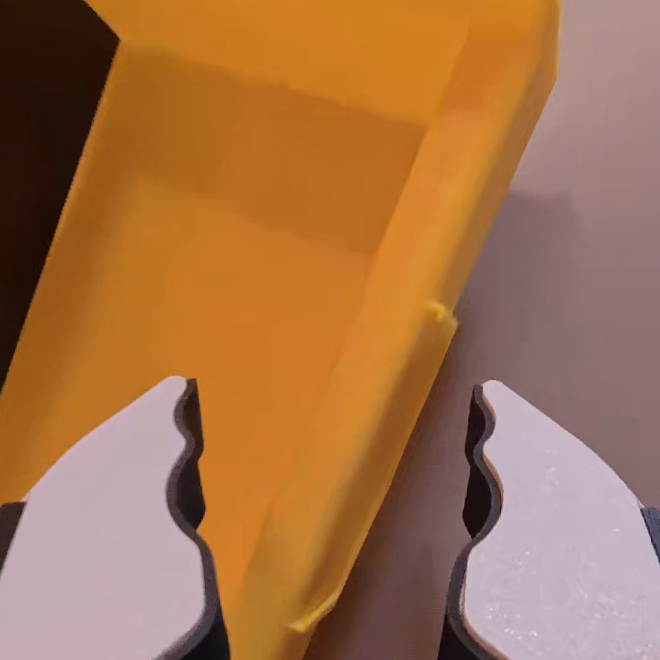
* **depth order pixel (285, 231) vs pixel (567, 377) - farther:** pixel (285, 231)
* **pixel (330, 1) vs pixel (132, 157) farther:** pixel (132, 157)
* **estimated depth of pixel (200, 144):** 20.9 cm
